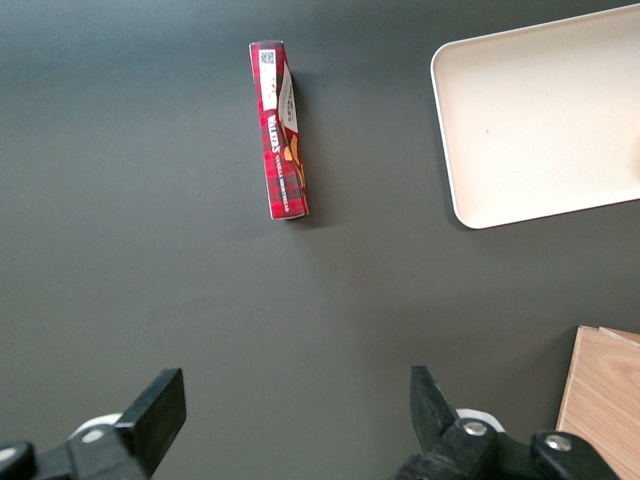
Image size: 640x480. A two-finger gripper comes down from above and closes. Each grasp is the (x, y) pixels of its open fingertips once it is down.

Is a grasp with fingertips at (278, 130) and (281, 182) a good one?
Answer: No

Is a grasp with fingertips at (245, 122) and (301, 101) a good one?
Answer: Yes

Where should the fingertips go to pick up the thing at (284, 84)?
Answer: [[250, 128], [302, 143]]

